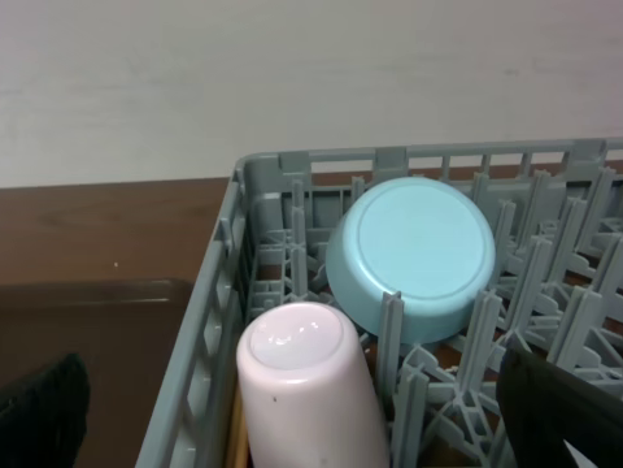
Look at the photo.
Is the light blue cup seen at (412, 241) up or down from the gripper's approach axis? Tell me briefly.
Move down.
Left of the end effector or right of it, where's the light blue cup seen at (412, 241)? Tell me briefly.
Looks like right.
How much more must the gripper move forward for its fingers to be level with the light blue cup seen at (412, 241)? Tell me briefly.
Approximately 17.0 cm.
